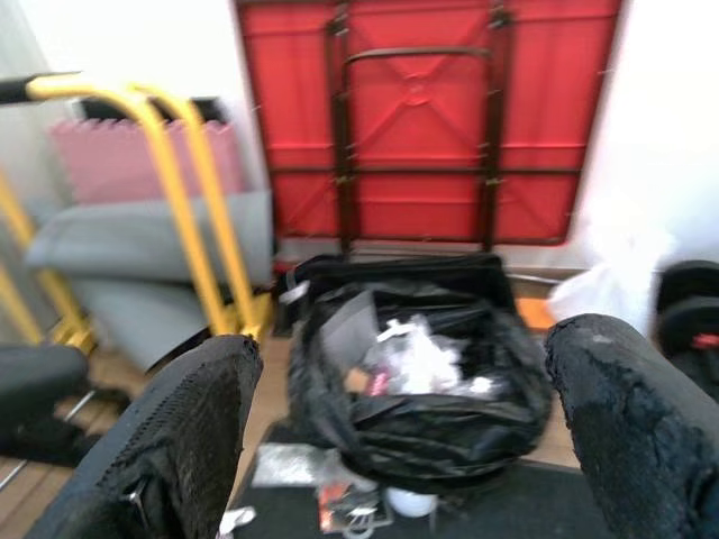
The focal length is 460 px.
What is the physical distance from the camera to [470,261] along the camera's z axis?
1.014 meters

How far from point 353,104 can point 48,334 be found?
103.5 centimetres

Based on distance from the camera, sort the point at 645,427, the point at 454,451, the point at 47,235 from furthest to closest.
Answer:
1. the point at 47,235
2. the point at 454,451
3. the point at 645,427

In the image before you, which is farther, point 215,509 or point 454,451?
point 454,451

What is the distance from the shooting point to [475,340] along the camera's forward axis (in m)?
0.964

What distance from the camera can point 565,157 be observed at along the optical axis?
1.099 meters

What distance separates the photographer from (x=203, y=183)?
1018 millimetres

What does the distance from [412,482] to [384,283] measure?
1.322ft

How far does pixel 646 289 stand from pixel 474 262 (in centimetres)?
43.5

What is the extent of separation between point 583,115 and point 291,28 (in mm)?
695

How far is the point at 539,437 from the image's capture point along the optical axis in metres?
0.818

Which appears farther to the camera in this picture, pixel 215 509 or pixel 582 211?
pixel 582 211

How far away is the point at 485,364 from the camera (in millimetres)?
931

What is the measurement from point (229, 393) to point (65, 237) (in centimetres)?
121.4

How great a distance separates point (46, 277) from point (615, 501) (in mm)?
1337

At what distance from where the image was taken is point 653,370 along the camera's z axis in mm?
73

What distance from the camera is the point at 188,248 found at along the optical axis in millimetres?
1071

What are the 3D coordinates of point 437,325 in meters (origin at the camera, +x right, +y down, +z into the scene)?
(0.166, 0.130, 0.964)

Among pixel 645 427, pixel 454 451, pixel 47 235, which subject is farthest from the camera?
pixel 47 235

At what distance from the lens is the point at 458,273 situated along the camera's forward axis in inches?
39.71

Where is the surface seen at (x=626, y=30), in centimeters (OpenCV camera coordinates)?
(56.7, -49.4, 96.5)

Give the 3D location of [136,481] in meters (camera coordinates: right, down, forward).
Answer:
(-0.030, 0.029, 0.061)

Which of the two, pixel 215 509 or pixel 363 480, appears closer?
pixel 215 509
